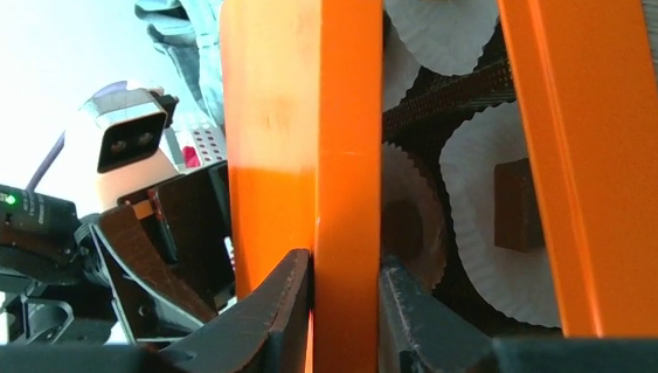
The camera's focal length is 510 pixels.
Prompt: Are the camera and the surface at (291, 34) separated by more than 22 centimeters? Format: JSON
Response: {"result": false}

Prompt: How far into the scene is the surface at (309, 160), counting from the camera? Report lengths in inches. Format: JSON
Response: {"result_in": 5.2}

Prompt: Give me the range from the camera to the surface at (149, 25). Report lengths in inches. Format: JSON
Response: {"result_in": 26.3}

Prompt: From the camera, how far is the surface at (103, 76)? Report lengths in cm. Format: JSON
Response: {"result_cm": 73.5}

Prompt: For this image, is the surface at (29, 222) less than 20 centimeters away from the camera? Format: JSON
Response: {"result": false}

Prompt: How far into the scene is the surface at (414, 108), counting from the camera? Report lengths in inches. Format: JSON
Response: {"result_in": 10.0}

